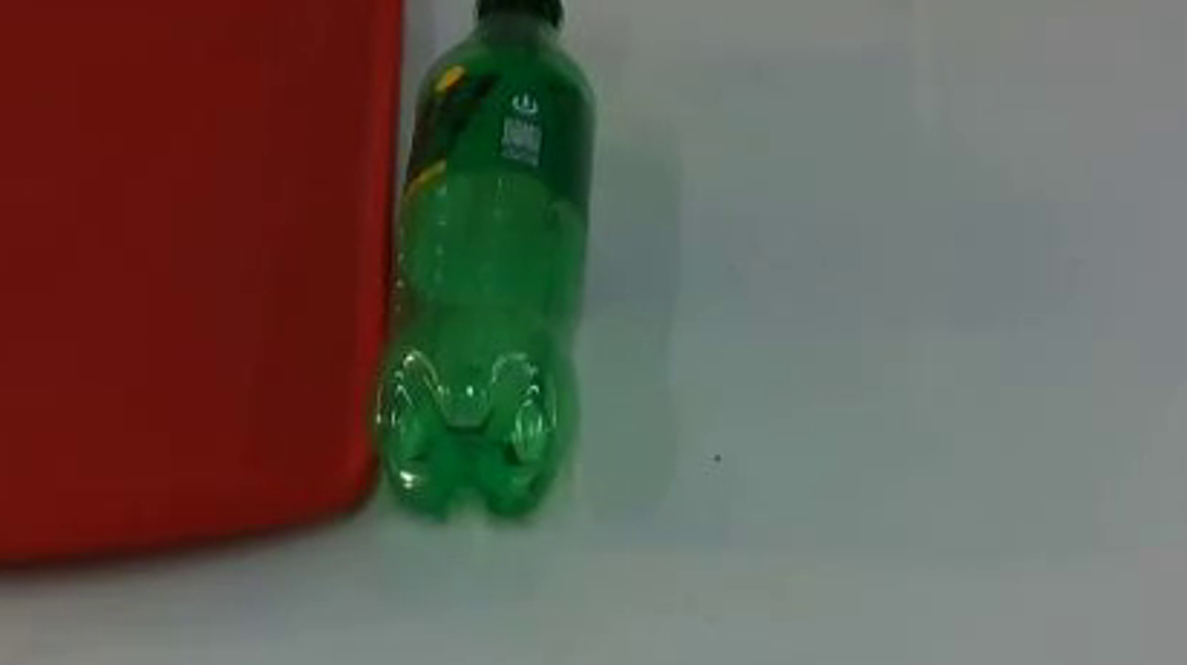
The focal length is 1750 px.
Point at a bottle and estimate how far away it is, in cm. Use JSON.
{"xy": [476, 392], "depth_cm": 48.1}
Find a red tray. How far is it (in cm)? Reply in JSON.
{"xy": [7, 272], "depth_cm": 60.0}
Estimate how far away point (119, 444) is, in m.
0.543
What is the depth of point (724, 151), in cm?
62.3
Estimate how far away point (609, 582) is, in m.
0.498
